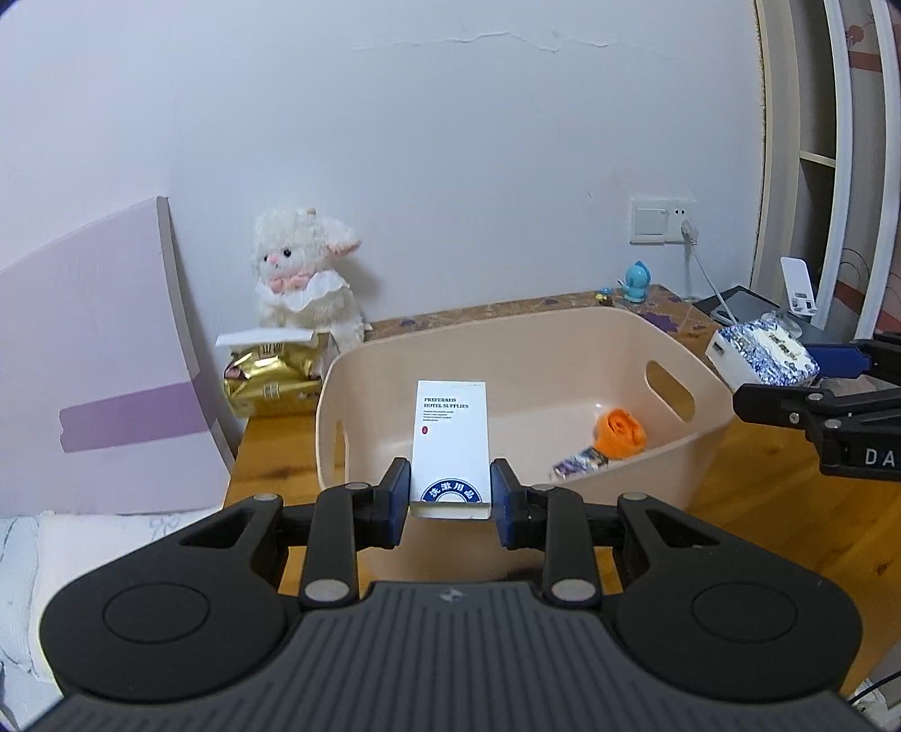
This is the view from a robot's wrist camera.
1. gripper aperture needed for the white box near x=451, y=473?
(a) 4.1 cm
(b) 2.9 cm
b
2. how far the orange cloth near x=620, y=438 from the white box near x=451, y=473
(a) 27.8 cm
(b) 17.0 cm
a
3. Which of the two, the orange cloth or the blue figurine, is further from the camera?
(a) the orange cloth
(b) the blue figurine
b
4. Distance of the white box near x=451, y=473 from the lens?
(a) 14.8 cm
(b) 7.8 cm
a
